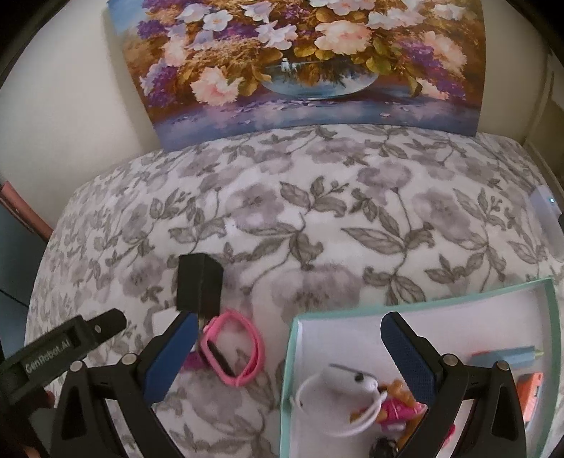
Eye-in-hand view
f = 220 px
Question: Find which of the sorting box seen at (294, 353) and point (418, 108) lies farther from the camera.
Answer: point (418, 108)

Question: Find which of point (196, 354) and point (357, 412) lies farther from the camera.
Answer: point (196, 354)

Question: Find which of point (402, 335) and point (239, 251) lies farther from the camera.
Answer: point (239, 251)

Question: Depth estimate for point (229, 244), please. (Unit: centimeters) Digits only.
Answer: 22.9

